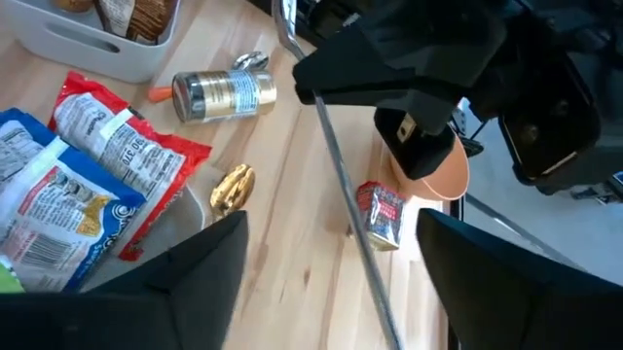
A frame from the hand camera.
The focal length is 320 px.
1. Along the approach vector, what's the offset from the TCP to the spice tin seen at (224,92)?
about 26.8 centimetres
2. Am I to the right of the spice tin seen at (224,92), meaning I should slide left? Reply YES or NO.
YES
